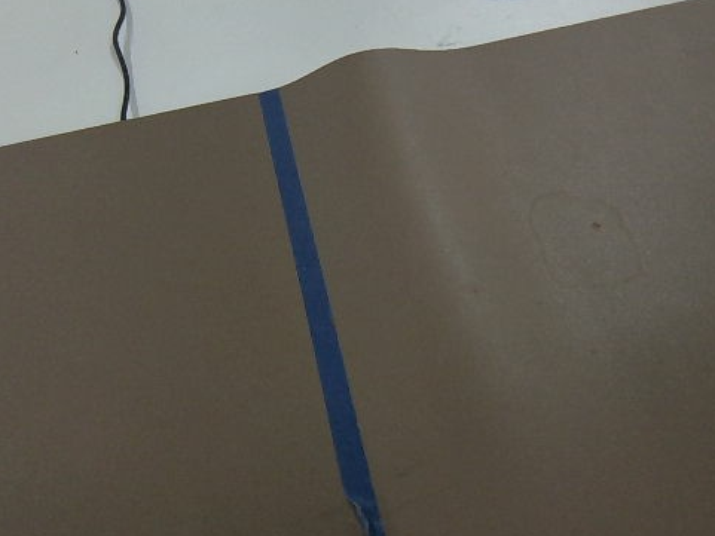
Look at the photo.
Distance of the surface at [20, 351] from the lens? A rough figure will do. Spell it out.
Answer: Eleven inches
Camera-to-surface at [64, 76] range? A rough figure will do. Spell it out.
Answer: Twenty inches
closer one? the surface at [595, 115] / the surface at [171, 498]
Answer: The surface at [171, 498]
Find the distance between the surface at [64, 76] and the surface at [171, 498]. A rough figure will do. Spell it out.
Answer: Fourteen inches
